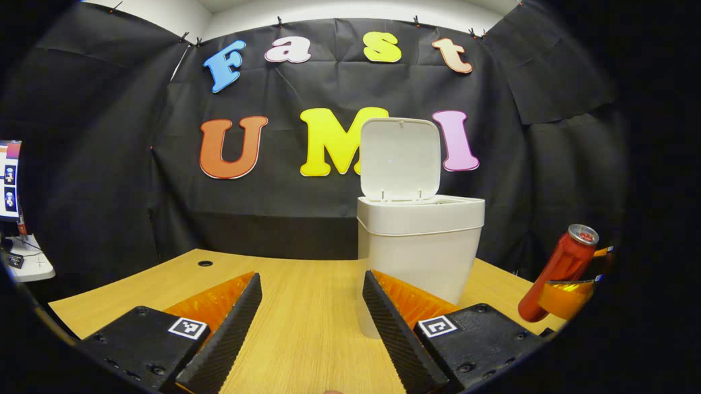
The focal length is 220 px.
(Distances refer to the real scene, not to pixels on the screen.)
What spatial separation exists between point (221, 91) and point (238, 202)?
553 millimetres

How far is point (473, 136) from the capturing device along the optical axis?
30.83 inches

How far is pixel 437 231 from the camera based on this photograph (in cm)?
26.0

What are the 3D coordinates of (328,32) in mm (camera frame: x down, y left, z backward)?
(-914, 61, -765)

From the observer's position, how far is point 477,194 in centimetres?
77.1

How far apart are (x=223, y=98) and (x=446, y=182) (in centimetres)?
99.7

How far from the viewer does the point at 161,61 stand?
527 millimetres

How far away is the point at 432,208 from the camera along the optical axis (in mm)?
255

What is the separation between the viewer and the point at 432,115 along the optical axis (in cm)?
83.2

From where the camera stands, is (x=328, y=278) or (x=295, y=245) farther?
(x=295, y=245)

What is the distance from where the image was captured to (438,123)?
0.824m

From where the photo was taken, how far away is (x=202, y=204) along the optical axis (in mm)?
663

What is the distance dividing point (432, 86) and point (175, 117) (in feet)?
3.868

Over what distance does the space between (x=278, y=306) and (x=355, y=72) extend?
3.193 ft

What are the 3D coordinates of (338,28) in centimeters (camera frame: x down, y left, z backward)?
(-95.8, 1.2, -77.1)

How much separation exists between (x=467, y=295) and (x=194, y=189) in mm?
966

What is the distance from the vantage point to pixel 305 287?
49.4 cm

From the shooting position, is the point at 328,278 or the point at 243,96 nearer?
the point at 328,278

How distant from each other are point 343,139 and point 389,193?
407mm

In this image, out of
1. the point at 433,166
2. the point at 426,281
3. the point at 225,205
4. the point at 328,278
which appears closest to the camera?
the point at 426,281

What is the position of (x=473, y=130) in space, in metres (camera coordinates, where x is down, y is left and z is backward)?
(-0.309, -0.543, -0.783)

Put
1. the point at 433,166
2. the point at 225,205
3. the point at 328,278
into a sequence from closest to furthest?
the point at 433,166
the point at 328,278
the point at 225,205

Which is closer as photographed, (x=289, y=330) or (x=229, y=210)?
(x=289, y=330)
